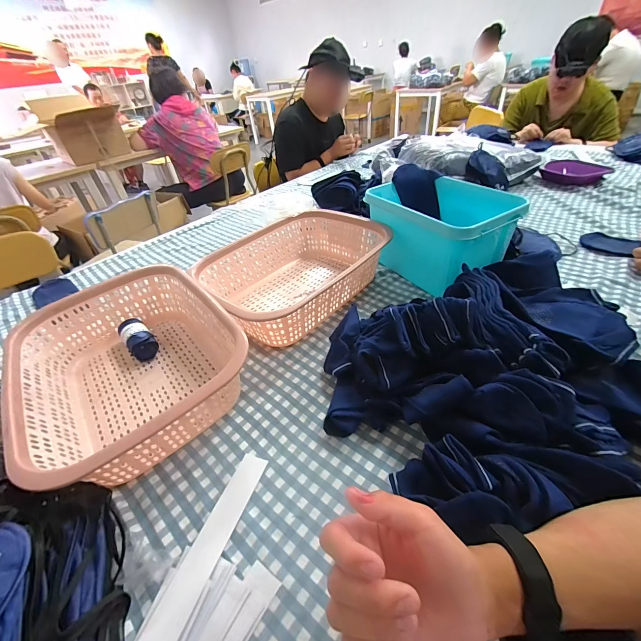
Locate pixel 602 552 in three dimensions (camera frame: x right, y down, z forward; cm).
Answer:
(21.7, 17.9, 24.0)

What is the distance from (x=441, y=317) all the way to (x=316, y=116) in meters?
1.402

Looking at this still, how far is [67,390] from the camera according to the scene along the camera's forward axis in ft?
1.621

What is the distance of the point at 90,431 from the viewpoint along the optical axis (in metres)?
0.446

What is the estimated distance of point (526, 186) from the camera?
3.217 ft

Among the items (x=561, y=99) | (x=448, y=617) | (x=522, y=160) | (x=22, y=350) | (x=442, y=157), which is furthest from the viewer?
(x=561, y=99)

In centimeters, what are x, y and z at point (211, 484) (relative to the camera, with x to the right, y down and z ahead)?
(-13.5, 20.2, 38.6)

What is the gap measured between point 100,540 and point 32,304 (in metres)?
0.688

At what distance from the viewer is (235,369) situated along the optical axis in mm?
375

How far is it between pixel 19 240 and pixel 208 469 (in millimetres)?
1183

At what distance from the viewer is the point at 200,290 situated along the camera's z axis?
51.0 cm

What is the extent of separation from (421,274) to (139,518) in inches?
23.57

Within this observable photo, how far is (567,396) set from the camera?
1.100 feet

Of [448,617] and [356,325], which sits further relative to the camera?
[356,325]

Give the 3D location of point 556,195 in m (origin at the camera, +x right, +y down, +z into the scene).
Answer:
(0.700, -0.371, 0.907)

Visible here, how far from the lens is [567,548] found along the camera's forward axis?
9.48 inches

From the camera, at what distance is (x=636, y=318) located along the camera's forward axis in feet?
1.680

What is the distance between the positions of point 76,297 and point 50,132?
2155 millimetres

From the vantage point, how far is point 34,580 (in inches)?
10.08

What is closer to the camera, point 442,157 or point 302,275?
point 302,275

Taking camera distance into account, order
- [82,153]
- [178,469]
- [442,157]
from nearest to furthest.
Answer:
[178,469], [442,157], [82,153]

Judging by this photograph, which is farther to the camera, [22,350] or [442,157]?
[442,157]

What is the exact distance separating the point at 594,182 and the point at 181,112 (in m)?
2.335
